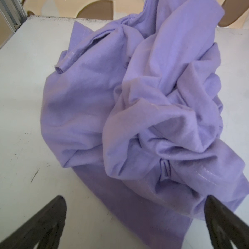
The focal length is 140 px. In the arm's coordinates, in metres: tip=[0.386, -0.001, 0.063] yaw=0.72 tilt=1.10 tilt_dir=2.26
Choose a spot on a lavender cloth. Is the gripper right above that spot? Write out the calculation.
Lavender cloth: pixel (131, 96)
Spot straight below the gripper: (131, 212)
Gap right in the image ≈ -0.003 m
Gap up in the image ≈ 0.063 m
Image right, in the arm's axes = (cos(yaw), sin(yaw)) = (cos(0.72), sin(0.72)) = (0.752, 0.659)
Image up, in the arm's axes = (-sin(yaw), cos(yaw)) = (-0.659, 0.752)
Move = gap right × image right + gap up × image up = -0.003 × (0.752, 0.659) + 0.063 × (-0.659, 0.752) = (-0.044, 0.045) m
Goal = tip + move = (0.386, -0.001) + (-0.044, 0.045) = (0.342, 0.044) m
Distance to move = √((-0.044)² + 0.045²) = 0.063 m
Lined up (within 0.02 m)? 0.063 ≥ 0.02, so no
